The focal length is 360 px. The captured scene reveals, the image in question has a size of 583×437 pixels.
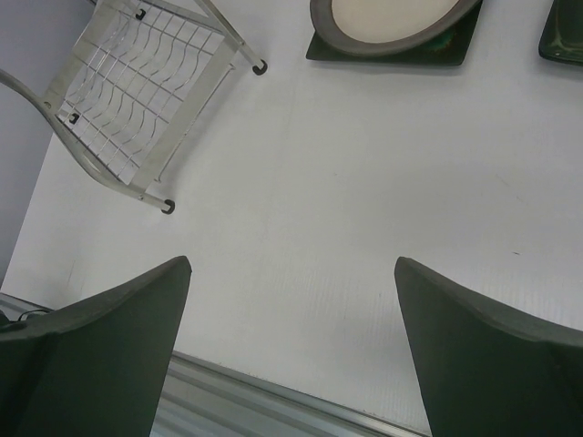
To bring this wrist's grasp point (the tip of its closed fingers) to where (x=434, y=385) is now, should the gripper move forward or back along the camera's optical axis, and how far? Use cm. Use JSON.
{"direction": "back", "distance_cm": 4.1}

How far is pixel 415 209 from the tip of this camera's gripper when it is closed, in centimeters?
28.0

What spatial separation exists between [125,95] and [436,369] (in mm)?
667

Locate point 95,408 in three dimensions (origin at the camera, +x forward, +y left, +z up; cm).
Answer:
(8.1, 4.5, -4.3)

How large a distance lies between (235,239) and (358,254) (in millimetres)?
174

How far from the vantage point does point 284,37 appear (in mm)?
542

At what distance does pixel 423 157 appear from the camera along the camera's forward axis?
402mm

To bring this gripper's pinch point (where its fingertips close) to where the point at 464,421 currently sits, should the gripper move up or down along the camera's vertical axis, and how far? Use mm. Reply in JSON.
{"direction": "down", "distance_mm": 33}

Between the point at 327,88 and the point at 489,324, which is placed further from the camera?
the point at 327,88

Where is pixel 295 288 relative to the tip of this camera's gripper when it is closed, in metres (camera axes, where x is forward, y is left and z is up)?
(0.283, -0.005, -0.062)

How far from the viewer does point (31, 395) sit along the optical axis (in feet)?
0.203

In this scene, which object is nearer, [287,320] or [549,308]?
[549,308]

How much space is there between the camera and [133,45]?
0.669m

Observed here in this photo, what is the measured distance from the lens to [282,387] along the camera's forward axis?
0.410 meters

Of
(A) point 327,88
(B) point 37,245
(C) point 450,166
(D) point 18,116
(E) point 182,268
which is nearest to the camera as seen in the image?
(E) point 182,268

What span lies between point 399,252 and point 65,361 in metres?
0.357

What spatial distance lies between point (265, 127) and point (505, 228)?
13.05 inches

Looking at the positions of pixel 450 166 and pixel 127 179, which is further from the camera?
pixel 127 179

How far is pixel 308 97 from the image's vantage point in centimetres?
49.3

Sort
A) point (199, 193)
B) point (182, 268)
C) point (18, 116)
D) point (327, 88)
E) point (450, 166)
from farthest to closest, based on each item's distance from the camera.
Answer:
1. point (18, 116)
2. point (199, 193)
3. point (327, 88)
4. point (450, 166)
5. point (182, 268)

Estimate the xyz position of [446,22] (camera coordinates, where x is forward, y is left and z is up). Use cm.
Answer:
(39.0, -17.1, 22.3)

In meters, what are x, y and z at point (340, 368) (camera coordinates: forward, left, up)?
(0.387, -0.052, -0.159)

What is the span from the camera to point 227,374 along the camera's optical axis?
0.445 meters

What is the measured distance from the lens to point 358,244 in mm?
410

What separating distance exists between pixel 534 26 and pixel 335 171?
26.5 cm

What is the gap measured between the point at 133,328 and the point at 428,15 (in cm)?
46.8

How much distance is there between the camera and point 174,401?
467mm
